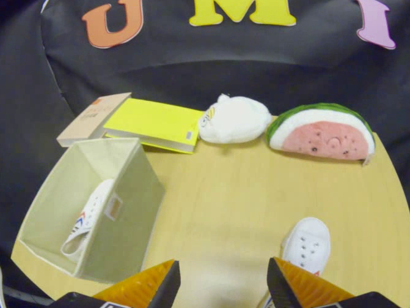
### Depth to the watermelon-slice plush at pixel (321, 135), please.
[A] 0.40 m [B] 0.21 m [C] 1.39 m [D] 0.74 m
A

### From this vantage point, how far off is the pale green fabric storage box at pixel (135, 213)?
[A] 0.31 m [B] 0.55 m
A

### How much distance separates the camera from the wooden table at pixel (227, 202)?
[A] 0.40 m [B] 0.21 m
A

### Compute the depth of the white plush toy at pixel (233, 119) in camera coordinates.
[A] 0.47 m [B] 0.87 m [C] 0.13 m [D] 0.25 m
A

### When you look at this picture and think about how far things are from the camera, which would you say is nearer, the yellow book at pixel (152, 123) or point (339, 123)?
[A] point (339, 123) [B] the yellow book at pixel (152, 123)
A

